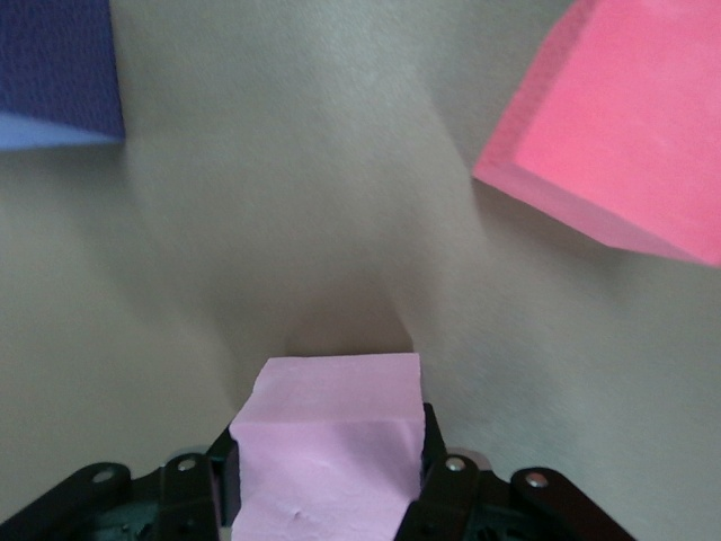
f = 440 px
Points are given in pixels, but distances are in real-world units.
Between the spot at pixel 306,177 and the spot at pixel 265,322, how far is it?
6.3 centimetres
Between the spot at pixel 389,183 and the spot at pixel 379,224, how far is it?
1.7 centimetres
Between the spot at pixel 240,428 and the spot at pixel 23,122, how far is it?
11.4 centimetres
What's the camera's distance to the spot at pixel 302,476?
12.5 centimetres
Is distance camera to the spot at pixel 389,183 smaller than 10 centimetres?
No
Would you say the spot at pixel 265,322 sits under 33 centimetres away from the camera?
Yes
